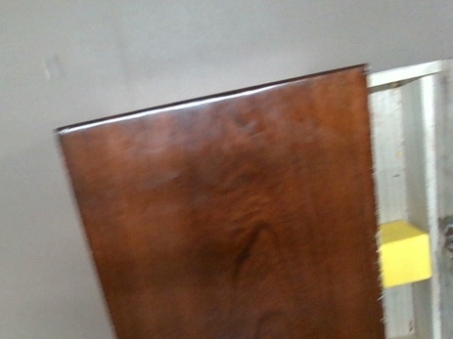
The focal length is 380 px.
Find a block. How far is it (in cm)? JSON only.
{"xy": [405, 255], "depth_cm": 37.8}
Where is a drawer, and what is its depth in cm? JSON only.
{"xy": [415, 165], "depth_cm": 37.8}
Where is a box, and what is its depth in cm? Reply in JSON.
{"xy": [239, 253], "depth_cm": 33.8}
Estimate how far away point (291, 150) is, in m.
0.31
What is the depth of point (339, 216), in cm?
32.5
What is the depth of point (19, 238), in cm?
57.0
